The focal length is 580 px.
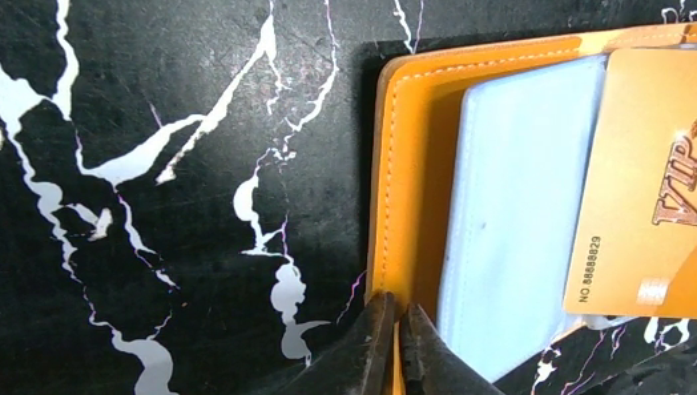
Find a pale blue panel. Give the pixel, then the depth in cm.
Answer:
(520, 220), 14.8 cm

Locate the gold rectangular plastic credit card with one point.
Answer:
(695, 186)

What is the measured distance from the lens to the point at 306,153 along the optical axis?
0.124 m

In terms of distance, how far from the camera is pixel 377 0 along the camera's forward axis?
0.117 metres

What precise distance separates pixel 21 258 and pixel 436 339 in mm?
76

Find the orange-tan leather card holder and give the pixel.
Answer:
(414, 165)

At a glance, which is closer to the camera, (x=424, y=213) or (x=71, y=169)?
(x=71, y=169)

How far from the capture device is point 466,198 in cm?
13.2

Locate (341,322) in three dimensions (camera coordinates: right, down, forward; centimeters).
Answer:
(-0.2, 3.2, 14.7)

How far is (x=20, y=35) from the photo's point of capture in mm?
93

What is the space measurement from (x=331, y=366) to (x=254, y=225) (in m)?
0.042

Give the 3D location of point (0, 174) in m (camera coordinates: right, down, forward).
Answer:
(-0.057, -0.004, 0.100)

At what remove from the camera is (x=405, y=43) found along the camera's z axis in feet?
0.406

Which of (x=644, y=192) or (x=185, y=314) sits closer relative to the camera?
(x=185, y=314)

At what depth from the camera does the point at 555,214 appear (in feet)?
0.509

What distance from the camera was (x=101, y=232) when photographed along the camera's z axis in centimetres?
11.1

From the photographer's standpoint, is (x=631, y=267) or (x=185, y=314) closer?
(x=185, y=314)

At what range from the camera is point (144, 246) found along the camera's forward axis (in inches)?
4.55

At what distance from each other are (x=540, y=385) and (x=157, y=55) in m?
0.175
